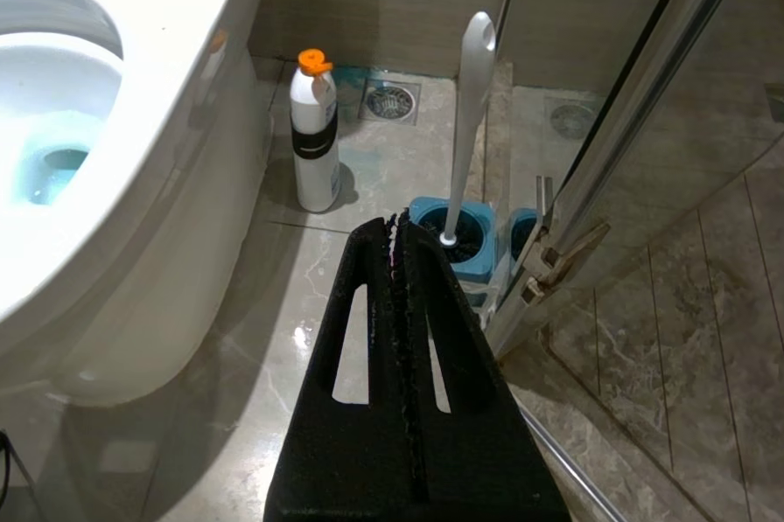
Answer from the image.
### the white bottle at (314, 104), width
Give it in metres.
roughly 0.057 m

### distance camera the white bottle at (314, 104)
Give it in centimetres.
roughly 69.8 cm

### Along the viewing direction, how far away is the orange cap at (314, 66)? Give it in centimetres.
roughly 65.5 cm

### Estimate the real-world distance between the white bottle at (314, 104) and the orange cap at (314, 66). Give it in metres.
roughly 0.053 m

